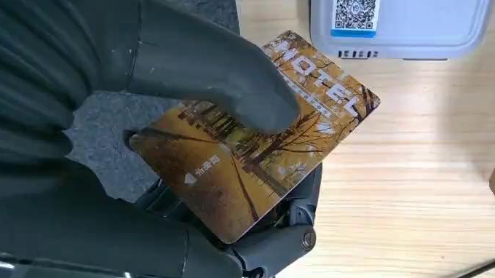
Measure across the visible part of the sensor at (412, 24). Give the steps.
Real size ≈ 8.8 cm
Endpoints: (310, 24), (485, 24)
Apparent size = 485 - 310 = 175 px
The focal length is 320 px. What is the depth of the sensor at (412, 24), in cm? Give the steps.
Distance = focal length · real size / apparent size = 320 · 8.8 / 175 = 16.1 cm
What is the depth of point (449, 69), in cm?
18.8
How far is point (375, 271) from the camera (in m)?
0.288
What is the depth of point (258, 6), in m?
0.185
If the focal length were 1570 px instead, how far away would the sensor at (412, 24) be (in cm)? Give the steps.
Distance = focal length · real size / apparent size = 1570 · 8.8 / 175 = 78.9 cm
